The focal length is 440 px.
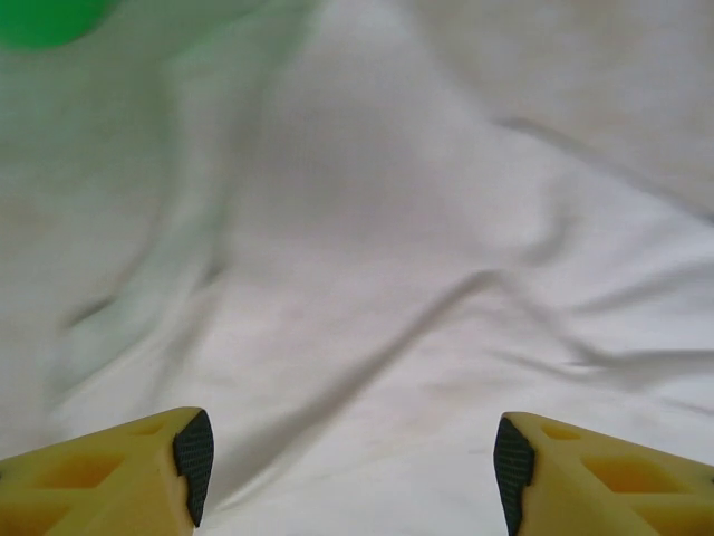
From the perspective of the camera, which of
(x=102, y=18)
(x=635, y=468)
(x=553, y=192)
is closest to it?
(x=635, y=468)

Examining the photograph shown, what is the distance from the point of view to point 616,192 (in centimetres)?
23.6

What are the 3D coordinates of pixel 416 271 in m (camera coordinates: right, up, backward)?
(0.033, 0.000, -0.214)

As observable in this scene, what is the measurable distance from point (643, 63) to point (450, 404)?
217 millimetres

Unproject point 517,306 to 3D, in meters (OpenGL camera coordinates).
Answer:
(0.085, -0.018, -0.223)

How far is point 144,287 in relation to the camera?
0.191 m

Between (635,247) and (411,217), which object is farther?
(635,247)

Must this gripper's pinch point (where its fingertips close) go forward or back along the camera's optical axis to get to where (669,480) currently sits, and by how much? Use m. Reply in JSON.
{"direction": "back", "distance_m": 0.029}

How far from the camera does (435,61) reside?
8.68 inches

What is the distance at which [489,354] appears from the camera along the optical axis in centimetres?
21.9

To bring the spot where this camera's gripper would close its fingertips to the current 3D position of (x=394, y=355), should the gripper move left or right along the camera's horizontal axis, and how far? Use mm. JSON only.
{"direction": "right", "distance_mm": 21}

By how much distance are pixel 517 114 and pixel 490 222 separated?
6.0cm

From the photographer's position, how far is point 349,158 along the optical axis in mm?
211

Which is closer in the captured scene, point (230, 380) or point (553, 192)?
point (230, 380)

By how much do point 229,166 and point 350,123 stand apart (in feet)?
0.201

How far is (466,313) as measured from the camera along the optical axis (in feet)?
0.715

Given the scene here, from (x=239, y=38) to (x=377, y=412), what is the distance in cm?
18.7

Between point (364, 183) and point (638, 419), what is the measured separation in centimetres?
19.3

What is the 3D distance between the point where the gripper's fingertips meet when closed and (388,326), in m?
0.118

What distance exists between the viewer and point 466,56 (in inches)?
8.81

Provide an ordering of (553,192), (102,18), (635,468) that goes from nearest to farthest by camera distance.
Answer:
(635,468) → (102,18) → (553,192)

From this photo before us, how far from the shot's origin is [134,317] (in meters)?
0.190

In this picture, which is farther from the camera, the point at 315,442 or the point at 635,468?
the point at 315,442

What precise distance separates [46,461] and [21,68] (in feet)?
0.622

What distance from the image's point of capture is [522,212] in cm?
22.5

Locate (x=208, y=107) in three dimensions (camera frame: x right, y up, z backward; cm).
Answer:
(-6.5, 7.5, -19.9)

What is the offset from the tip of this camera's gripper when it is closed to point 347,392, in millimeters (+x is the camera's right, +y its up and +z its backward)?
(-2, -22, -112)
